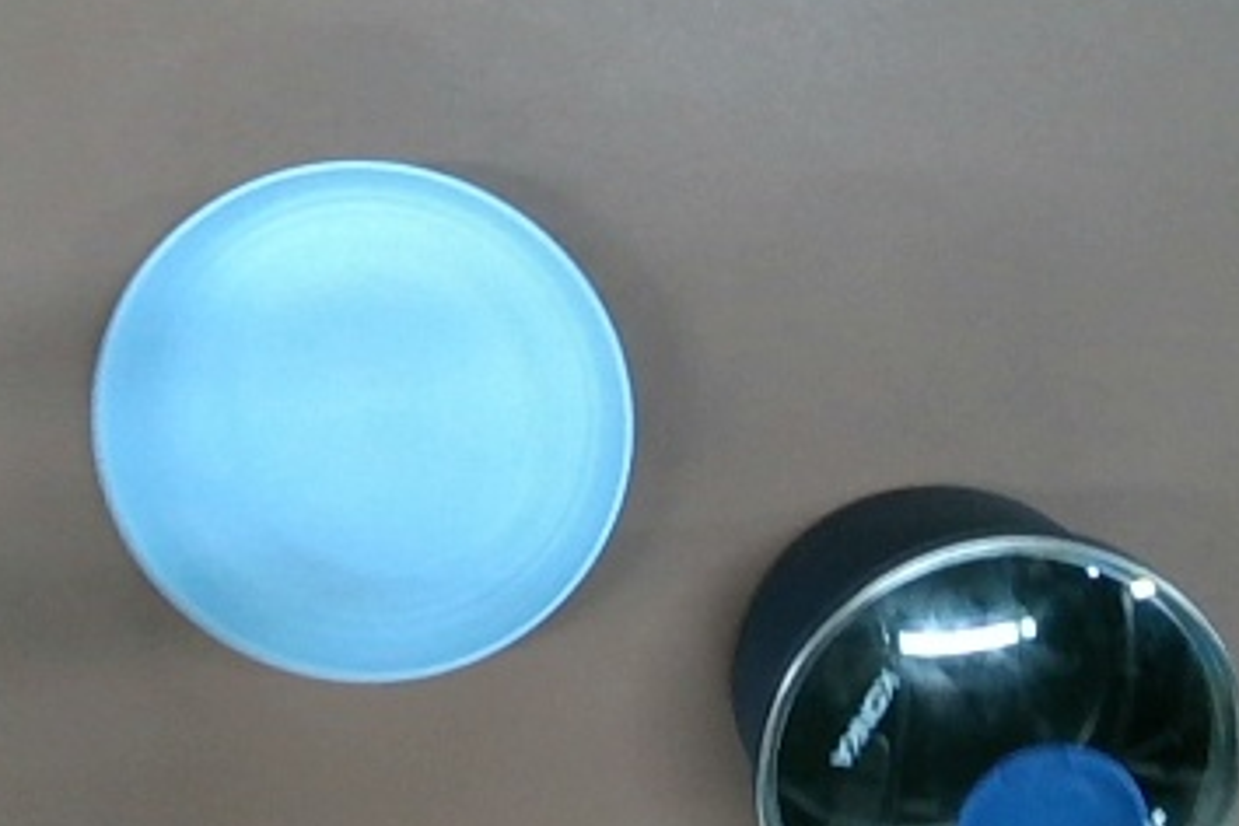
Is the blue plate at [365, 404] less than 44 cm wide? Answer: yes
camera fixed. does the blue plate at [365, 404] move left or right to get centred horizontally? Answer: right
